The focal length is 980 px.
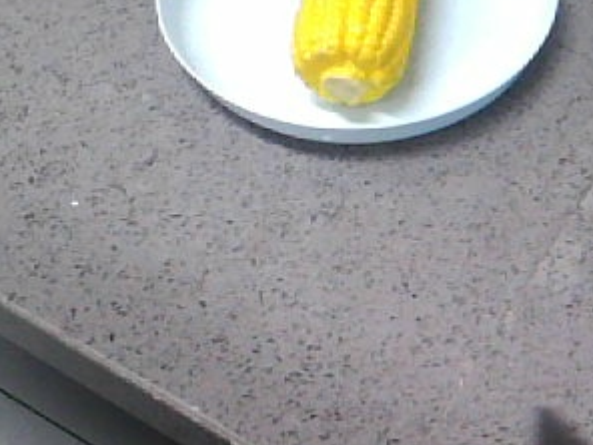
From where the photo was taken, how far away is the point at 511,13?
45.3 cm

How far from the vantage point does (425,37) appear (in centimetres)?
45.7

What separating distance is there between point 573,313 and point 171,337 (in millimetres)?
151

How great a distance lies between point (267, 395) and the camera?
0.35 m

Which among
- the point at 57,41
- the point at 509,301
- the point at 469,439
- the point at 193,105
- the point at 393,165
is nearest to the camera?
the point at 469,439

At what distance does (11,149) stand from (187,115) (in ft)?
0.24

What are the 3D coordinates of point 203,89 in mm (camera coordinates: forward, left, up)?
(451, 41, 59)

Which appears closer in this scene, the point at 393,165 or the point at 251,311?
the point at 251,311

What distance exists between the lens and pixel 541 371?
350 mm

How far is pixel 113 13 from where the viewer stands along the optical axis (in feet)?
1.59

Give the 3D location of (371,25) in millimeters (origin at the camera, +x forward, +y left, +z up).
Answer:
(405, -31, 81)

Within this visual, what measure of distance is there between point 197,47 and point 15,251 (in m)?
0.12

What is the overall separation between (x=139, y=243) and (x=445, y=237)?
0.399 ft

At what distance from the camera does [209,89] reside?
423 millimetres

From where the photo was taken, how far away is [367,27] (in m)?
0.41

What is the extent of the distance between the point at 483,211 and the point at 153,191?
0.14 metres

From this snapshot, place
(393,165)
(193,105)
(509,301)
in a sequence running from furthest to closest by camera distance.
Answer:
(193,105) > (393,165) > (509,301)

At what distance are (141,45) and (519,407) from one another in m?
0.25

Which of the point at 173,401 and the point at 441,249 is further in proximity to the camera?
the point at 441,249

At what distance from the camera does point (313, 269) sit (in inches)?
15.21

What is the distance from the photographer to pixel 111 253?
0.40 meters

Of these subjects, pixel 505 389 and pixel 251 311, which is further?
pixel 251 311

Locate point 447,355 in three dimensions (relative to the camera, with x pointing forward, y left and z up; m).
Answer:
(0.357, -0.055, -0.049)
